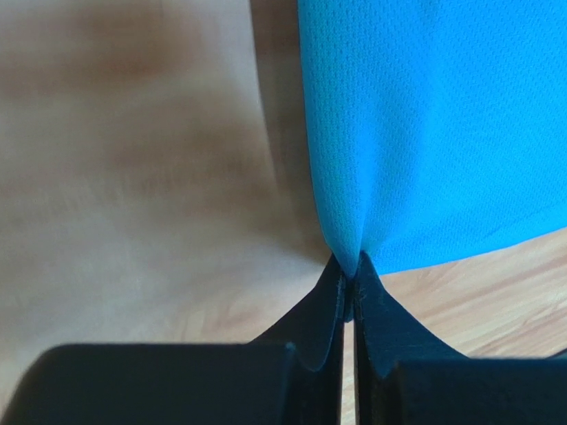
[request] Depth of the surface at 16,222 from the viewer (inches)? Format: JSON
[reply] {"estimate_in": 4.2}
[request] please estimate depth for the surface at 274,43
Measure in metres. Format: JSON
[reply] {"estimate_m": 0.099}
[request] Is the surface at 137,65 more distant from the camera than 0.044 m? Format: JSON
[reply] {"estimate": true}
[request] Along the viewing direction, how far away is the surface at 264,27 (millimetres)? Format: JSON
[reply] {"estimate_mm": 96}
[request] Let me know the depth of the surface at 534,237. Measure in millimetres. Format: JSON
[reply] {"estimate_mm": 191}
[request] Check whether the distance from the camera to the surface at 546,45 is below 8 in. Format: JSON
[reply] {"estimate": true}
